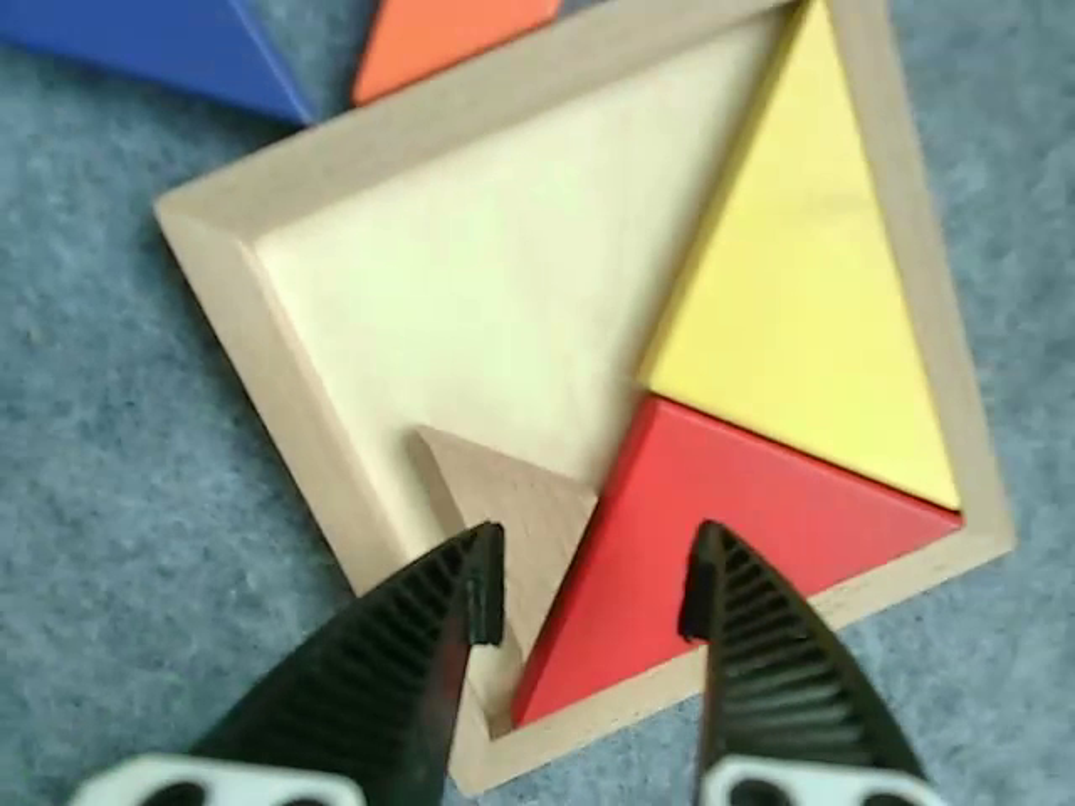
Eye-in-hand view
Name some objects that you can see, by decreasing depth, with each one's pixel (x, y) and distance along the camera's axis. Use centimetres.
1. red triangle block: [613, 617]; 14.3 cm
2. wooden triangle block: [543, 514]; 14.2 cm
3. yellow triangle block: [786, 318]; 13.4 cm
4. wooden puzzle tray: [442, 299]; 13.4 cm
5. orange block: [410, 41]; 11.7 cm
6. blue block: [217, 49]; 11.4 cm

